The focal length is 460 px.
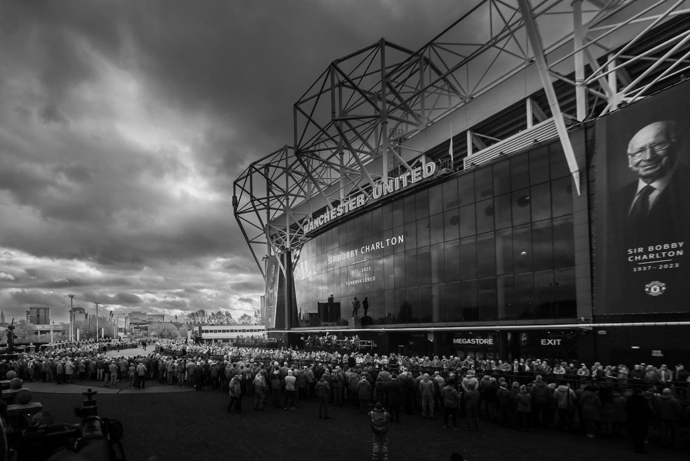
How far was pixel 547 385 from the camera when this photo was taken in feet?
55.3

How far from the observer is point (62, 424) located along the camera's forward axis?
21.0 ft

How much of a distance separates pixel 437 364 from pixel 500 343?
26.8ft

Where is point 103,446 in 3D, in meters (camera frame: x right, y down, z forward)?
(-2.46, 2.20, 4.68)

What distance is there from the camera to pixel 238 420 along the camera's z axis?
18781 millimetres

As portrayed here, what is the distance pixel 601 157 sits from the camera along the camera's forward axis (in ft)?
85.3

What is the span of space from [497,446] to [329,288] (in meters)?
42.0

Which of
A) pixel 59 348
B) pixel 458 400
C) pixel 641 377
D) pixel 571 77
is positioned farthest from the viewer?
pixel 59 348

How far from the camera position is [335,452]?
13.8m

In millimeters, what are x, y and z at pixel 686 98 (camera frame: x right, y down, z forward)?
(16461, -6368, 22219)

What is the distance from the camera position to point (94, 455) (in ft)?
14.7

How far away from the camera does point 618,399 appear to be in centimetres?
1497

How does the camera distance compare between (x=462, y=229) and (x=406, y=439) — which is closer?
(x=406, y=439)

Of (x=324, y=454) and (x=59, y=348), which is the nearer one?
(x=324, y=454)

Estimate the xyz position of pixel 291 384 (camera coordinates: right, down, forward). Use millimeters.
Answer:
(-2465, 7075, 21188)

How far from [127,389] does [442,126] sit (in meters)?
34.7

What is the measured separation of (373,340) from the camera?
45656 millimetres

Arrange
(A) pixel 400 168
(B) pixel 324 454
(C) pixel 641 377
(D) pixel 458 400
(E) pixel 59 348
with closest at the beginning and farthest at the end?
1. (B) pixel 324 454
2. (D) pixel 458 400
3. (C) pixel 641 377
4. (A) pixel 400 168
5. (E) pixel 59 348

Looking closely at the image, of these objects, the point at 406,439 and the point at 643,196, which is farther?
the point at 643,196

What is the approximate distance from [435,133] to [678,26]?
21.8 metres

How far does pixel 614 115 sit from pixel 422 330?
71.3ft

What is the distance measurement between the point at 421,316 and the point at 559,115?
19.8 metres

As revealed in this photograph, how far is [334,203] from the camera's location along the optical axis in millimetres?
71562
